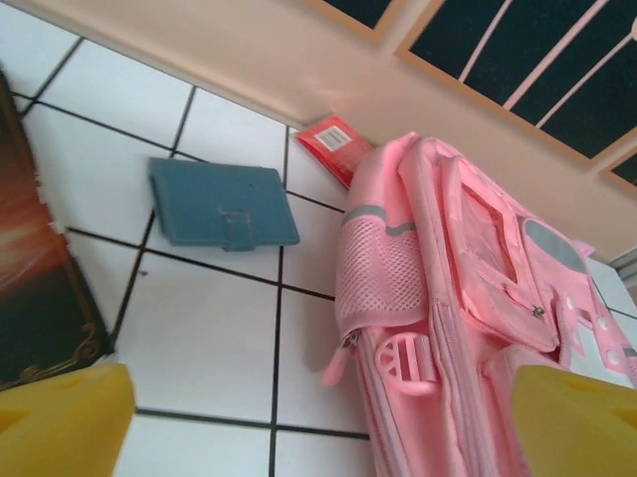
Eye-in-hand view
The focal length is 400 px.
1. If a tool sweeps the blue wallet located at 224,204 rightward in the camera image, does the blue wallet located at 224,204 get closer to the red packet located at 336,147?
yes
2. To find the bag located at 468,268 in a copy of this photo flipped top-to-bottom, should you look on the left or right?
right
